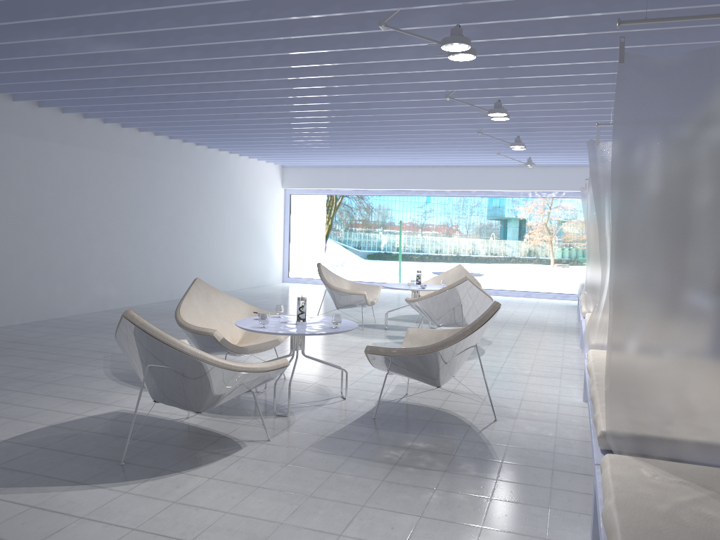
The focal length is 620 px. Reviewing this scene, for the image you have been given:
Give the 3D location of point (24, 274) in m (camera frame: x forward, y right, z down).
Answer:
(7.06, -3.79, 0.05)

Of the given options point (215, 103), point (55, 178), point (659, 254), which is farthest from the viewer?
point (55, 178)

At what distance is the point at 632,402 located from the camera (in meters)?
2.34

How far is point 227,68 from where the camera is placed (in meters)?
5.14

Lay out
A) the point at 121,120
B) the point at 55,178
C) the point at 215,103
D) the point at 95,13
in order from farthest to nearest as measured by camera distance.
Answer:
1. the point at 121,120
2. the point at 55,178
3. the point at 215,103
4. the point at 95,13

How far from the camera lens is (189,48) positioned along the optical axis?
484 cm

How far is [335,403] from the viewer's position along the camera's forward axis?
4202 millimetres

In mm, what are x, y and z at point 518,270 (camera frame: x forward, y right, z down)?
(13379, 3402, 8)

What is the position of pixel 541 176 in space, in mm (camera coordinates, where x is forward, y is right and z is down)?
(11432, 3332, -1721)

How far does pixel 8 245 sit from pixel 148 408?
13.1 ft

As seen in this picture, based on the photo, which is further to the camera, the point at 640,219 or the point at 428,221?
the point at 428,221

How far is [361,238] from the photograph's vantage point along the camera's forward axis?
14.5 metres

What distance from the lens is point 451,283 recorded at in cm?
842

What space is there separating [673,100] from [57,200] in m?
7.04

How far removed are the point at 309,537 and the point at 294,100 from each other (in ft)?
16.3

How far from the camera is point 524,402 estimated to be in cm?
439

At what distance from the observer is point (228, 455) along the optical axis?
319 cm

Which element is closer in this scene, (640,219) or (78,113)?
(640,219)

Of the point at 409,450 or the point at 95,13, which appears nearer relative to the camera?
the point at 409,450

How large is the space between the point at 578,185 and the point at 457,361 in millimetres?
8370

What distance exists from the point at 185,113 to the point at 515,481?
5.87 m

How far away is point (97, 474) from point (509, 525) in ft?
6.14

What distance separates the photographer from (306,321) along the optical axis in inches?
164
